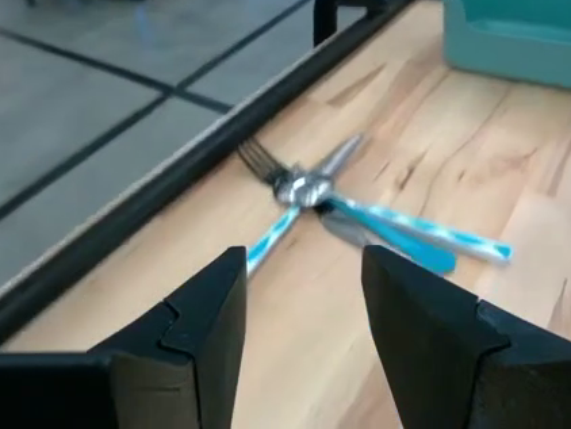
Input: After going 400mm forward, am I still short of the light-blue handle at (432,257)?
Output: no
Input: how far sideways is the light-blue handle at (432,257) from the tool tip
Give it in millimetres. No need to be exact.
Output: Close to 102mm right.
